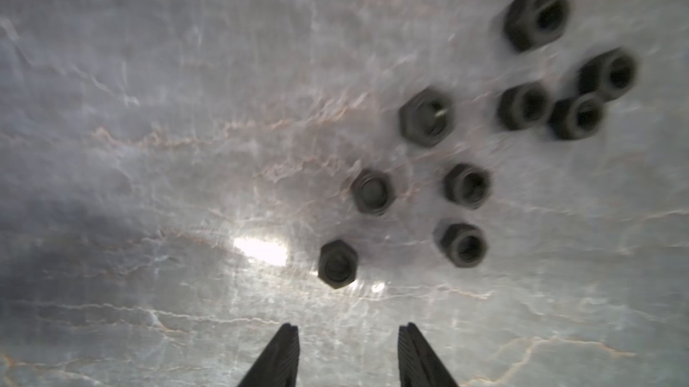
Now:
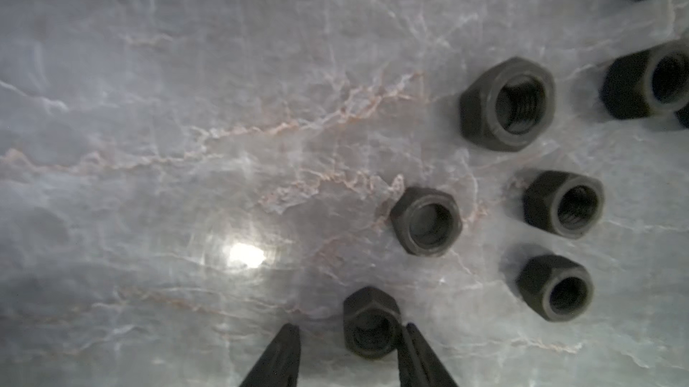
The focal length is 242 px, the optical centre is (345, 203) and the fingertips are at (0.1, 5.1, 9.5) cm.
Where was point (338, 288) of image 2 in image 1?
[314, 238]
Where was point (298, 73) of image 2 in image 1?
[291, 89]
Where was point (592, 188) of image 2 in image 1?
[481, 174]
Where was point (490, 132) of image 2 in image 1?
[413, 134]
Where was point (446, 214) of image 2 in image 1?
[385, 187]
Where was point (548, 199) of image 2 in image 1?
[453, 180]
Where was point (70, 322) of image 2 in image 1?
[125, 250]
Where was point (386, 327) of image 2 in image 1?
[348, 267]
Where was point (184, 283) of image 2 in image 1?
[206, 227]
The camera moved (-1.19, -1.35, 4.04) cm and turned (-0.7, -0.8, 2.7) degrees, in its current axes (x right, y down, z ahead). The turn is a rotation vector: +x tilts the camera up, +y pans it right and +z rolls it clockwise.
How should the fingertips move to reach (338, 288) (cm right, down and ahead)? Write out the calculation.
In image 1: (314, 238)
Lens distortion: small
Without the rotation = (314, 238) rotated by (0.7, 0.8, -2.7) degrees = (319, 236)
Disparity in y = 236 − 288 = -52 px
Pixels from centre = 236 − 203 = 33 px
Depth = (focal length × move down − pixels from centre × move ahead) / disparity = (242 × (-1.35) − 33 × 4.04) / (-52) = (-326.7 − 133.32) / (-52) = -460.02 / (-52) = 8.8 cm
Right of the camera ≈ -0.2 cm
Down from the camera ≈ 2.9 cm
Offset = (right, down, depth) − fingertips = (-0.2, 2.9, 8.8) − (0.1, 5.1, 9.5) = (-0.3, -2.2, -0.7) cm
Between the fingers? no
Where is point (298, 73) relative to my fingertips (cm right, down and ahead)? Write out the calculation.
In image 1: (291, 89)
Lens distortion: small, but non-square pixels can throw off triangulation
Depth ≈ 7.8 cm
Right of the camera ≈ -1.5 cm
Down from the camera ≈ -3.9 cm
Offset = (right, down, depth) − fingertips = (-1.5, -3.9, 7.8) − (0.1, 5.1, 9.5) = (-1.6, -9.0, -1.7) cm
Between the fingers? no
